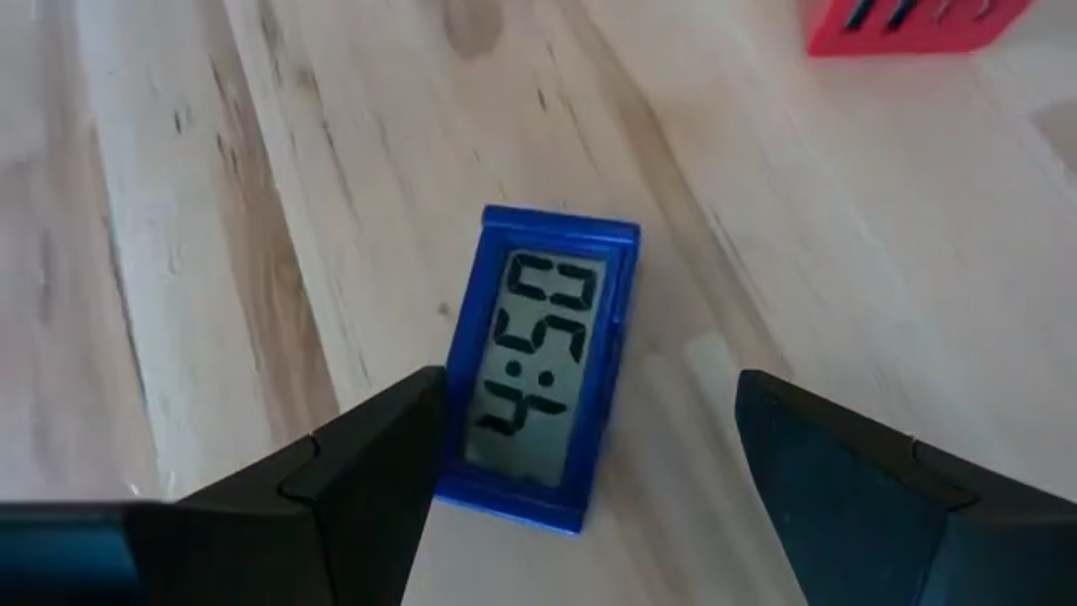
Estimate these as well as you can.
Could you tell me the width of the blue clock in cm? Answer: ~3.5 centimeters
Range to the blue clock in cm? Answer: ~11.4 centimeters
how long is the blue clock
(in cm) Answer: ~6.2 centimeters
